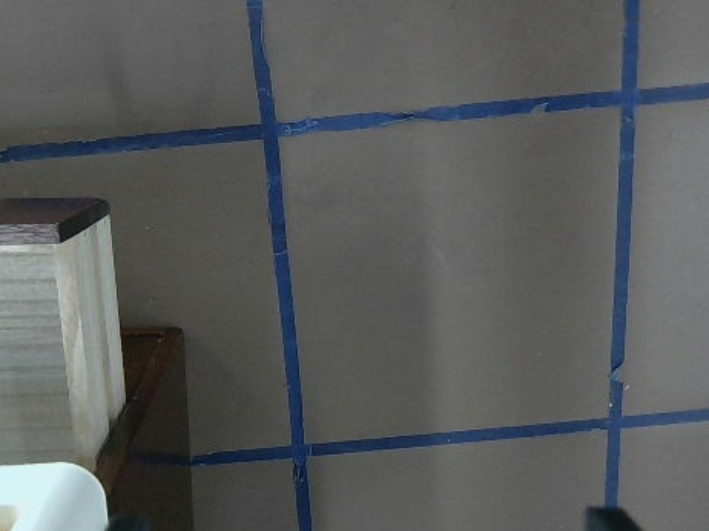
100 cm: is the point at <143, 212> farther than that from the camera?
No.
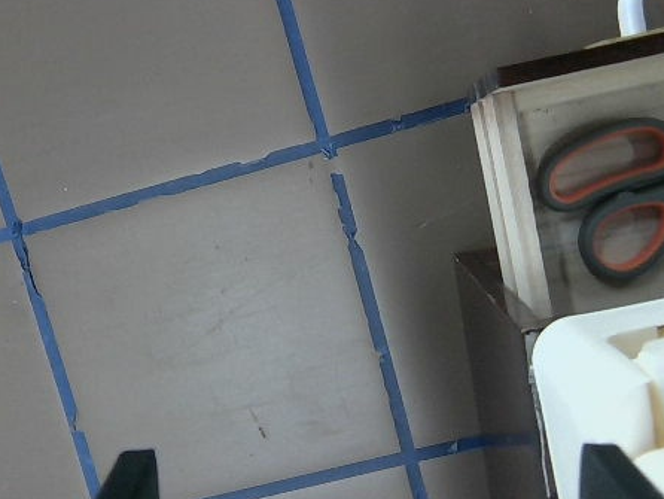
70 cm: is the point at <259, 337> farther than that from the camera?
No.
